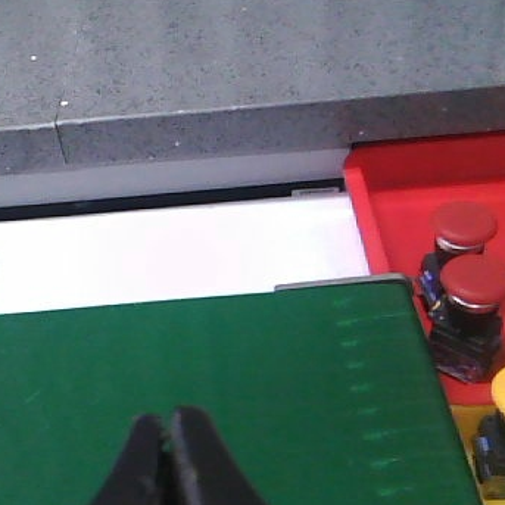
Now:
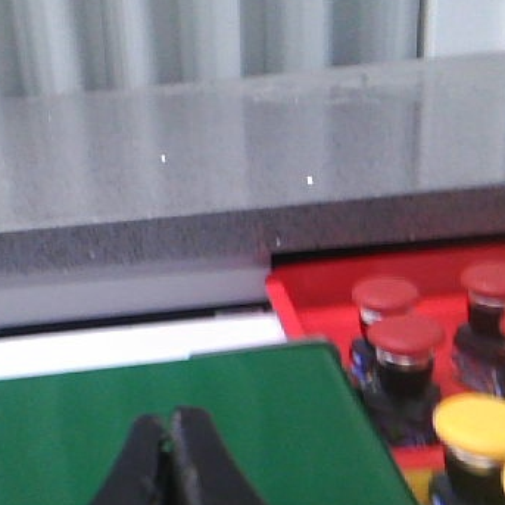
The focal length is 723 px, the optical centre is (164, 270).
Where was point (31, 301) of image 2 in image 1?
[117, 175]
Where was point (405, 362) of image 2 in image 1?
[473, 305]
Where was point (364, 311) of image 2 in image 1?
[440, 239]
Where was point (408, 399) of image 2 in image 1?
[472, 335]
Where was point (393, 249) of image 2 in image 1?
[479, 133]
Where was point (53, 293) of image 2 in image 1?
[138, 169]
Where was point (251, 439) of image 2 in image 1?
[328, 388]
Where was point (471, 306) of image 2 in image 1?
out of view
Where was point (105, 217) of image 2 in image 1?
[189, 106]
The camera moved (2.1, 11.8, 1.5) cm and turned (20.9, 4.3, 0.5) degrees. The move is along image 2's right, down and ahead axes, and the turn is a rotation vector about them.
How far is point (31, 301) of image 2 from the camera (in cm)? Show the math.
Same point in image 1: (117, 175)
Lens distortion: small
Corrected for the turn = (117, 175) rotated by (-20.9, -4.3, -0.5) degrees = (60, 444)
Parallax in y = 444 − 301 = 143 px
Pixels from centre = 444 − 270 = 174 px
Depth = (focal length × move down − pixels from centre × move ahead) / parallax = (723 × 11.8 − 174 × 1.5) / 143 = (8531.4 − 261) / 143 = 8270.4 / 143 = 57.8 cm
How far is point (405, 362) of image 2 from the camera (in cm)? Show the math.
Same point in image 1: (473, 305)
Lens distortion: small
Corrected for the turn = (473, 305) rotated by (-20.9, -4.3, -0.5) degrees = (436, 579)
Parallax in y = 579 − 362 = 217 px
Pixels from centre = 579 − 270 = 309 px
Depth = (focal length × move down − pixels from centre × move ahead) / parallax = (723 × 11.8 − 309 × 1.5) / 217 = (8531.4 − 463.5) / 217 = 8067.9 / 217 = 37.2 cm
